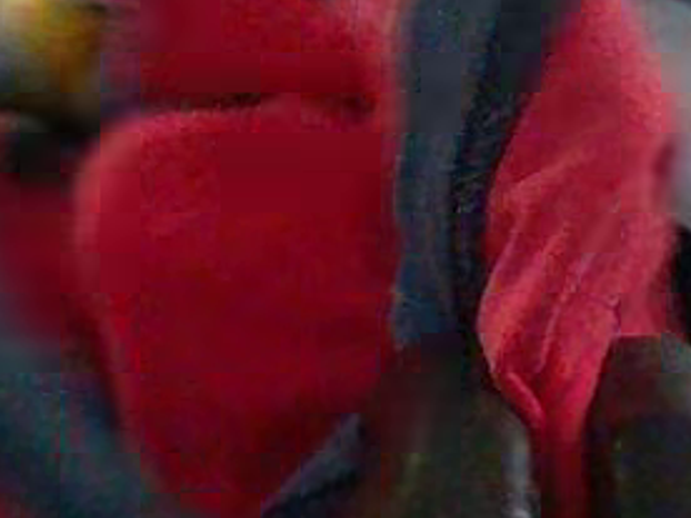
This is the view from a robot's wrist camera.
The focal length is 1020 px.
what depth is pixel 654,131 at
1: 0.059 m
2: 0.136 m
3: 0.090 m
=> 3
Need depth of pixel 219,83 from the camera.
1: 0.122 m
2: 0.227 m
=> 1
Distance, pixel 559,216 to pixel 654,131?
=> 0.014 m
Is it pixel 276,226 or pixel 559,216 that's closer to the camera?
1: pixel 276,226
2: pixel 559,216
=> 2
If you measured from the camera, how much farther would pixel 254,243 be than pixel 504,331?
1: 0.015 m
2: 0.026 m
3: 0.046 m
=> 2
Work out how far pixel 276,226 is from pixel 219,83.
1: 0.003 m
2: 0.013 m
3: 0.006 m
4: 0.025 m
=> 4
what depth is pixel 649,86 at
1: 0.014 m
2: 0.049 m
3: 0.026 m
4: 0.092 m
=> 4
